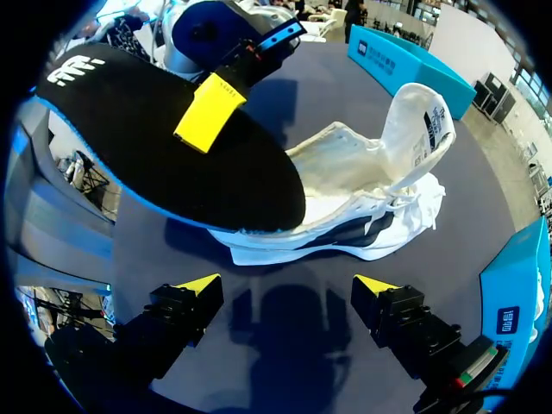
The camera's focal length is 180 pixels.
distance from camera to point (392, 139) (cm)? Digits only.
12.2

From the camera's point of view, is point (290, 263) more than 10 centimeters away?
Yes

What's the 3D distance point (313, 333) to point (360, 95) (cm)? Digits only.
45.9

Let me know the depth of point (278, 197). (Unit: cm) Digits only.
11.3

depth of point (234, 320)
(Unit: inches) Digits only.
6.9

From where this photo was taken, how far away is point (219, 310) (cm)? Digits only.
17.9

